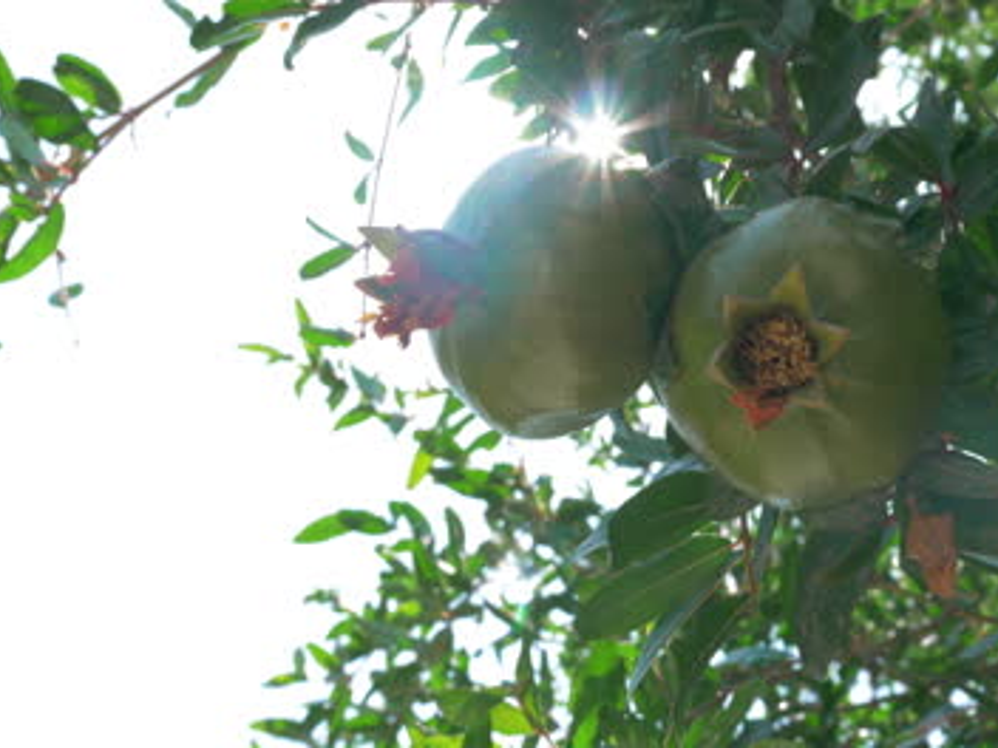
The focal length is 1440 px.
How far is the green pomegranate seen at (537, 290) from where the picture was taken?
39.1 cm
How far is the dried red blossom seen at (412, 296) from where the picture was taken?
40.2 cm
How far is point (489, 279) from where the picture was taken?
39.6 cm
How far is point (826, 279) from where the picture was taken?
36.6 cm
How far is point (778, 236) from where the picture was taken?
37.6 cm
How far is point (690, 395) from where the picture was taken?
38.3 cm
